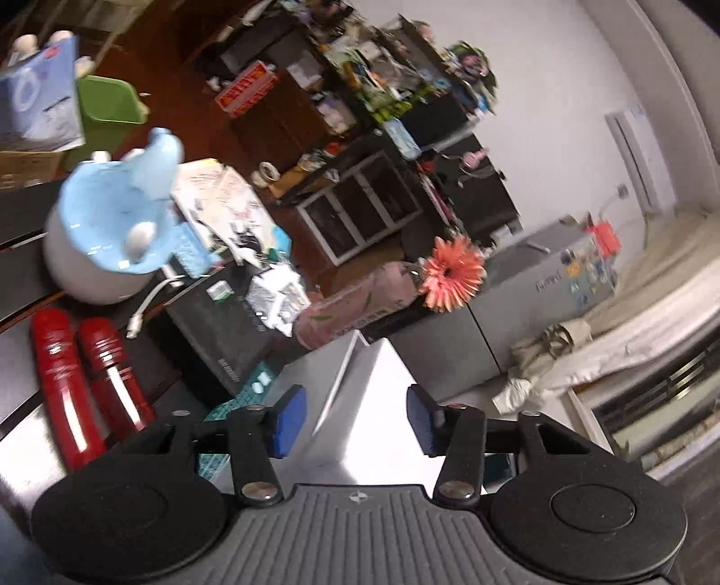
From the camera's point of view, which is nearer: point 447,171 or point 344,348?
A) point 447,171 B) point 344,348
B

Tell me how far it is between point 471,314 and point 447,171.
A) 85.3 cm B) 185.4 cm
A

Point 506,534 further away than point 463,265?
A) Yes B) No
B

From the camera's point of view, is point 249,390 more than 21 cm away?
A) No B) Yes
B

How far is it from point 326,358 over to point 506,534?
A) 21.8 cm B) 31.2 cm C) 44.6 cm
B

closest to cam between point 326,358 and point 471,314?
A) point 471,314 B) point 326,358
B

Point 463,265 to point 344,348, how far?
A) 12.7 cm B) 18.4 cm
B

